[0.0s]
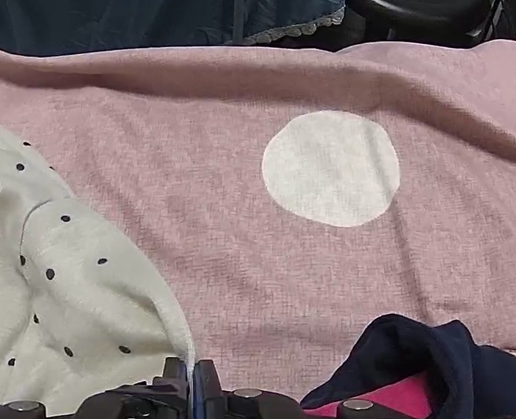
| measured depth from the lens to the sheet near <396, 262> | 19.7cm |
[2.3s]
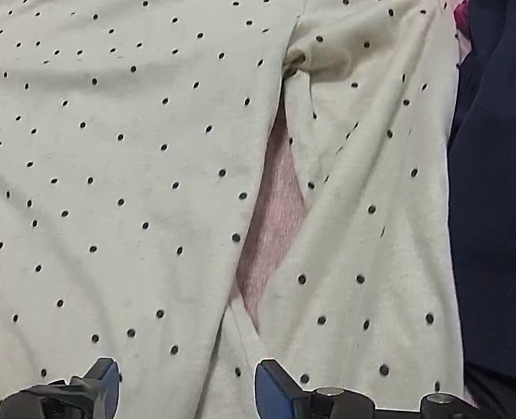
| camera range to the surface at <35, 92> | 32.6cm |
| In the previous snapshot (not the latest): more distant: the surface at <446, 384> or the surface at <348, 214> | the surface at <348, 214> |
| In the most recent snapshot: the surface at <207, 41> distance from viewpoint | 30.5cm |
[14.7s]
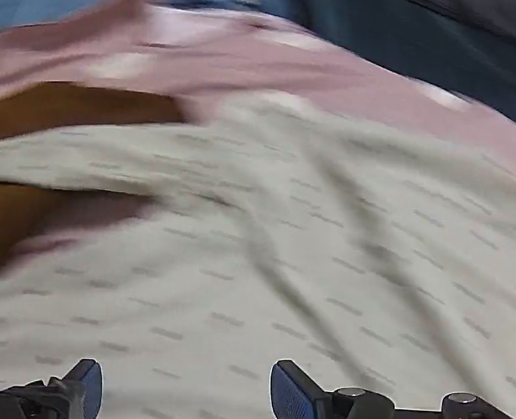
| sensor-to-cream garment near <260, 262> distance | 29.2cm |
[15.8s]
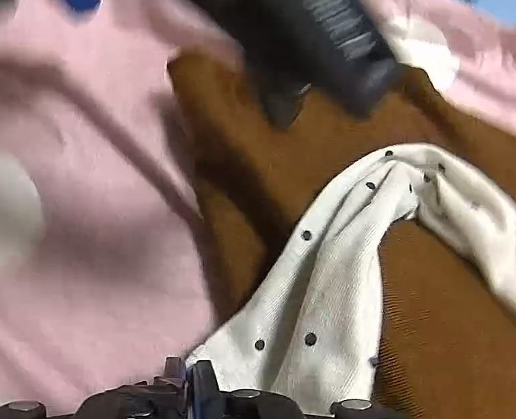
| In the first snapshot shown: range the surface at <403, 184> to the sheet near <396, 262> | 3.9cm |
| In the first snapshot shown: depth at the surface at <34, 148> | 22.6cm |
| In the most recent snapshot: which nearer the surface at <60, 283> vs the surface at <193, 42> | the surface at <60, 283> |
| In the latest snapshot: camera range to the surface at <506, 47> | 41.0cm |
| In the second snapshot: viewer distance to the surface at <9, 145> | 30.6cm |
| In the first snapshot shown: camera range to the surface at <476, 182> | 21.4cm |
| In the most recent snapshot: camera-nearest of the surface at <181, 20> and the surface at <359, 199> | the surface at <359, 199> |
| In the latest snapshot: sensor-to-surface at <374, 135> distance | 27.7cm |
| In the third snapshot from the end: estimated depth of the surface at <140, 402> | 19.5cm |
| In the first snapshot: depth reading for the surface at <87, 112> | 24.5cm |
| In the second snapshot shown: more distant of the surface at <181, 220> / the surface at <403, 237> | the surface at <181, 220> |
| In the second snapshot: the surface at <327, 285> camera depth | 21.8cm |
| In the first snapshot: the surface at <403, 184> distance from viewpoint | 21.7cm |
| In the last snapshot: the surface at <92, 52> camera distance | 29.9cm |
